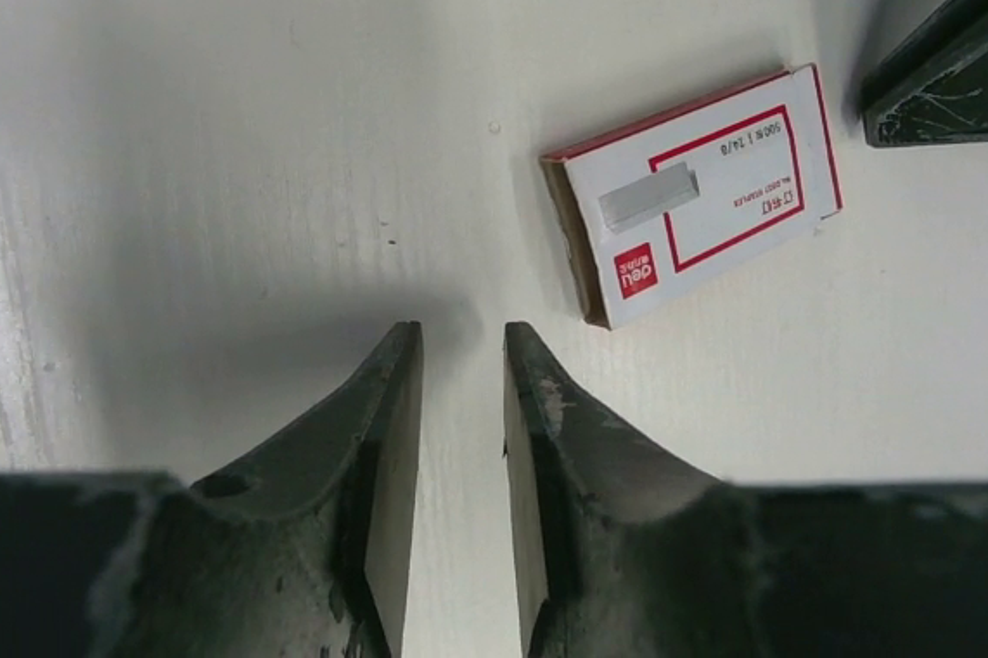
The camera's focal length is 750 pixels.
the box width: 3.9 centimetres
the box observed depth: 16.6 centimetres
